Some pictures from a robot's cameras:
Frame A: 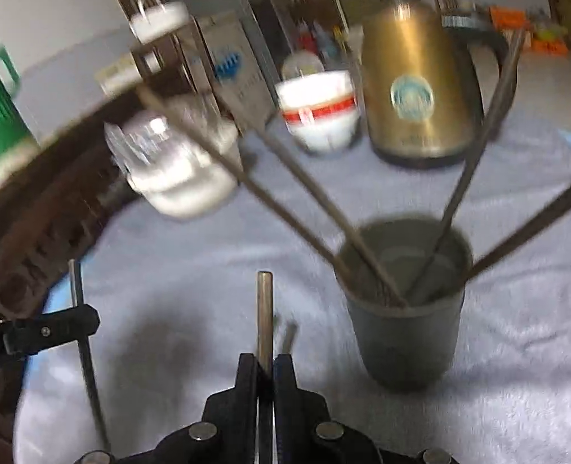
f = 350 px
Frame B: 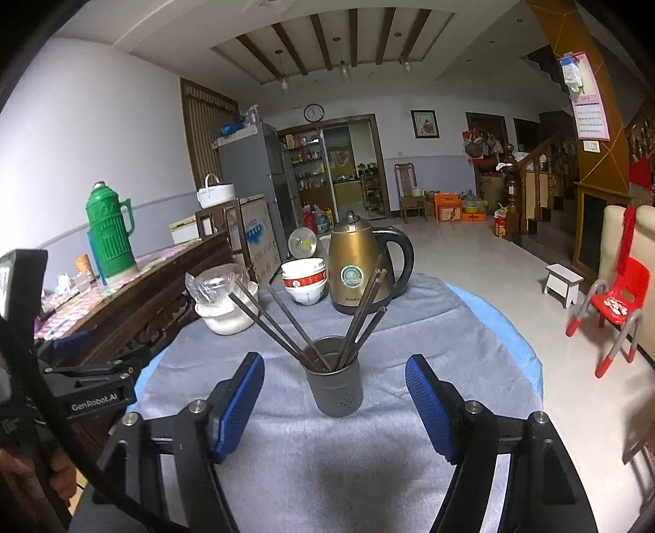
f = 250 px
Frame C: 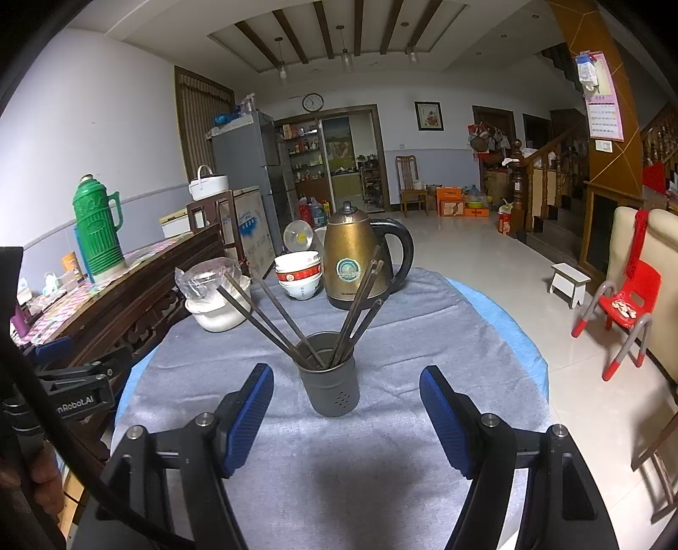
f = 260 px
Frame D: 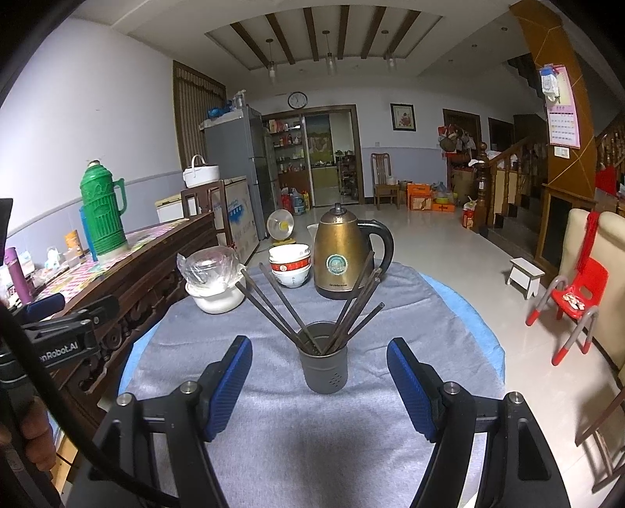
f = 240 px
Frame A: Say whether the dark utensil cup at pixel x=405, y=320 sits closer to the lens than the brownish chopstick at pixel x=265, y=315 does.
no

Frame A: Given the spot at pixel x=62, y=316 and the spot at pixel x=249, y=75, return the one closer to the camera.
The nearer one is the spot at pixel x=62, y=316.

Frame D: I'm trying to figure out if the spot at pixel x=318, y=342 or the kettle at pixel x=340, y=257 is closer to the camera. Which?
Going with the spot at pixel x=318, y=342.

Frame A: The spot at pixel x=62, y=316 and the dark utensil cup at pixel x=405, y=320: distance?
The distance is about 17.9 centimeters.

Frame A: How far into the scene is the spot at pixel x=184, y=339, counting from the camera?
Approximately 32.2 centimeters.

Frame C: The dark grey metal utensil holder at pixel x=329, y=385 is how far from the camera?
Approximately 31.4 centimeters.

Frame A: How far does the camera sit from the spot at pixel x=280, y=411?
Roughly 8.6 centimeters.

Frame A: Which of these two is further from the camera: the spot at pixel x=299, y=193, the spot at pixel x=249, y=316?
That's the spot at pixel x=299, y=193.

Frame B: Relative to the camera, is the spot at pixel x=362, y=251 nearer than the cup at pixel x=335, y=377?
no

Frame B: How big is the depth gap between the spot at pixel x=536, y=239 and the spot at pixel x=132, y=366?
Roughly 195.4 centimeters.

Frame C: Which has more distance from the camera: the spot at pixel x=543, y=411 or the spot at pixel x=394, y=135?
Farther: the spot at pixel x=394, y=135

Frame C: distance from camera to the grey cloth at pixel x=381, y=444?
I'd say 29.7 centimeters.

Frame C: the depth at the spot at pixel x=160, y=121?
The depth is 152.8 centimeters.

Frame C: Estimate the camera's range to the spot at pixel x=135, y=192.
Looks like 140.5 centimeters.

